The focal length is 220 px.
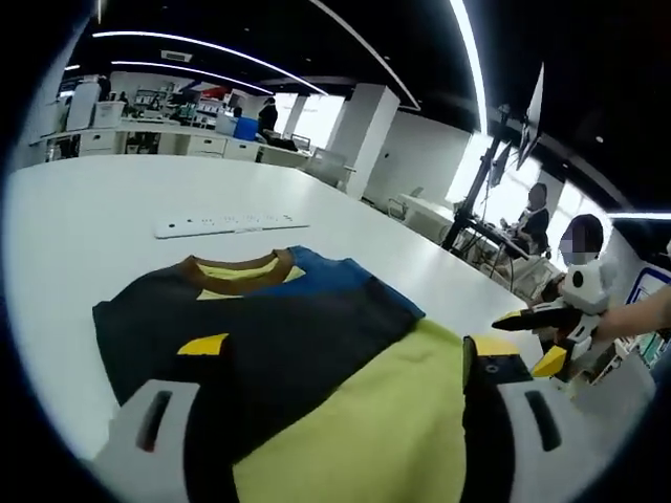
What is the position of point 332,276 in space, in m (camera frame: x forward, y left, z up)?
(0.284, 0.017, -0.040)

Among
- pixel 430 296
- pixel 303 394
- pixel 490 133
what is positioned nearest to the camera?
pixel 303 394

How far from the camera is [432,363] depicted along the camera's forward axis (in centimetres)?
20.2

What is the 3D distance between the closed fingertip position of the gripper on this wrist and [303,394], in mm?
62

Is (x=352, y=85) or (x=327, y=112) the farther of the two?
(x=327, y=112)

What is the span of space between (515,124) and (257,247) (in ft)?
14.52

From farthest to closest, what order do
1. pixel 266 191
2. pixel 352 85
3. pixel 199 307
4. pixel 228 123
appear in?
pixel 352 85
pixel 228 123
pixel 266 191
pixel 199 307

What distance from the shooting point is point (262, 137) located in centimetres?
223.6

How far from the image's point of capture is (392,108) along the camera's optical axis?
13.159 feet

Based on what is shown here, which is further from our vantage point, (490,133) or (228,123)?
(490,133)

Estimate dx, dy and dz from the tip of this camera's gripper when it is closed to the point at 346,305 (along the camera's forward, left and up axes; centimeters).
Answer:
(11.3, -0.3, -1.6)

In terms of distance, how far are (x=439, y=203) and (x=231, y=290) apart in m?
4.88

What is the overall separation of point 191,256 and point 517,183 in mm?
5092

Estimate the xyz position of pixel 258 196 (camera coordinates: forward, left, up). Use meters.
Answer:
(0.483, 0.206, 0.114)

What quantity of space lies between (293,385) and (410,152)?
527.1cm

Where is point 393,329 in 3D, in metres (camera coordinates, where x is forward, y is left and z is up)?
(0.222, -0.051, -0.091)

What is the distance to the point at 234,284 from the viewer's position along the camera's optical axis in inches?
7.86

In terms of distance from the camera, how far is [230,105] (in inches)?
145.45

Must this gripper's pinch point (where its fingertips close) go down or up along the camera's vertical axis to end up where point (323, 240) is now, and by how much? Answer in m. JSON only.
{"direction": "up", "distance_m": 0.059}

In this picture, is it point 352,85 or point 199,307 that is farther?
point 352,85

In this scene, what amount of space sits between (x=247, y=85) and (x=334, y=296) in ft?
24.16

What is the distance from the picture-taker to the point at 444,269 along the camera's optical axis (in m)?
0.51

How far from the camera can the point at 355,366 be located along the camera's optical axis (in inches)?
6.62

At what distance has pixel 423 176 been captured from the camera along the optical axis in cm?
458.4

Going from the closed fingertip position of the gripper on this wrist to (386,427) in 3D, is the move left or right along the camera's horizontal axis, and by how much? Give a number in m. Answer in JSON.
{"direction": "right", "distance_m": 0.033}

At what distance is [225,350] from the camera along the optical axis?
0.286 feet

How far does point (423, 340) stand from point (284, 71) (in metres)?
5.91
